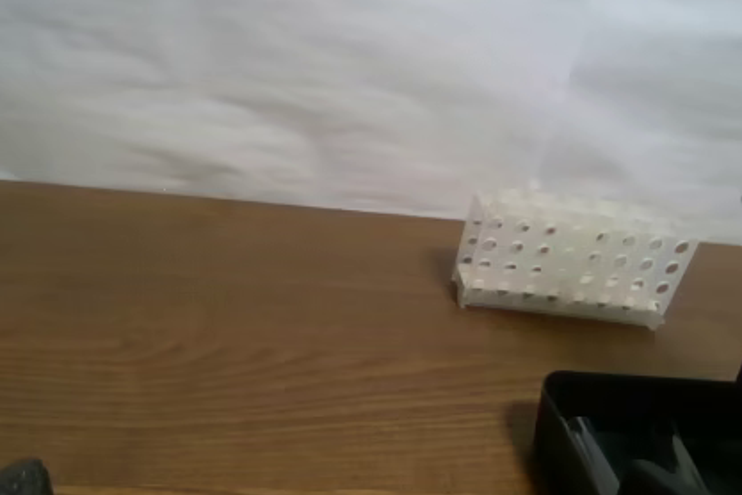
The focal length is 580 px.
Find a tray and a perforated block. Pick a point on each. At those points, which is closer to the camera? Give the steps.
Tray: pixel (609, 433), depth ≈ 37.0 cm
Perforated block: pixel (573, 260), depth ≈ 47.8 cm
Depths: 37.0 < 47.8
Answer: tray
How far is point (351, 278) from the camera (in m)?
0.513
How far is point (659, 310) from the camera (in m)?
0.501
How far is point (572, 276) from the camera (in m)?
0.486
